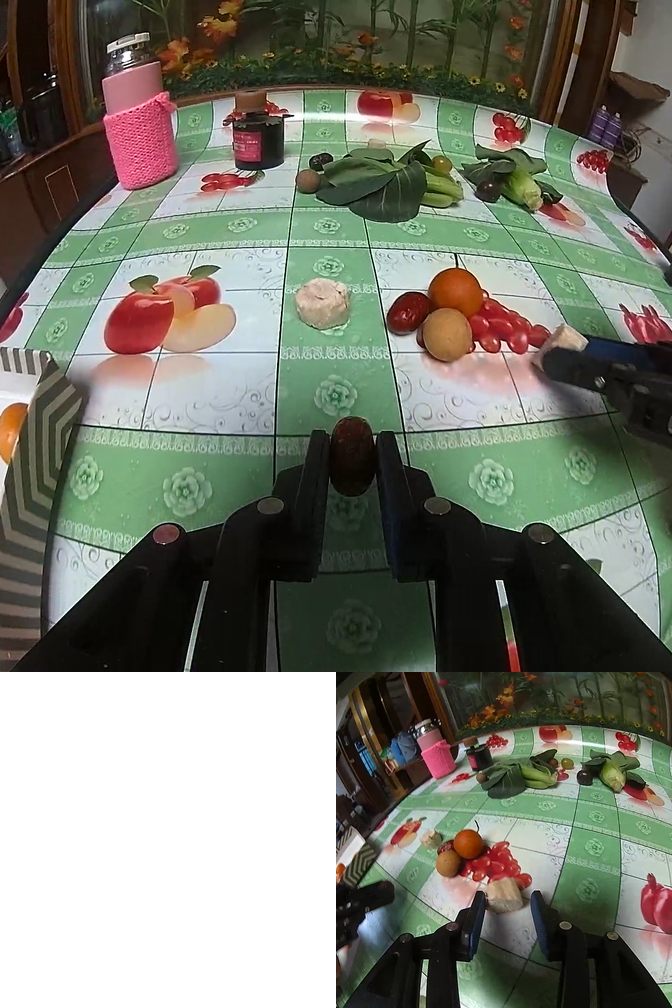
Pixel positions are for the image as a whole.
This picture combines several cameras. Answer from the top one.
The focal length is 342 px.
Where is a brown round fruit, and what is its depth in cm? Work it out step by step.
Pixel: (447, 335)
Edge pixels: (432, 311), (460, 357)
Span in pixels = √((460 - 432)² + (357 - 311)²) = 54 px
True span ≈ 2.7 cm
Distance from the camera = focal length × true span / span in pixels = 342 × 2.7 / 54 = 17.1 cm
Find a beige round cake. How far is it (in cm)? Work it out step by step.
Pixel: (323, 303)
Edge pixels: (295, 306), (348, 302)
Span in pixels = √((348 - 295)² + (306 - 302)²) = 53 px
True span ≈ 2.8 cm
Distance from the camera = focal length × true span / span in pixels = 342 × 2.8 / 53 = 18.1 cm
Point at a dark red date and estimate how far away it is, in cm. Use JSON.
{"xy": [352, 462], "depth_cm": 11.1}
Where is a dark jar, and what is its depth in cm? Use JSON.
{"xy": [259, 141], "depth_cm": 29.2}
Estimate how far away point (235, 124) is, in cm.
28.1
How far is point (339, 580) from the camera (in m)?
0.110
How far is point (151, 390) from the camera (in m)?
0.153
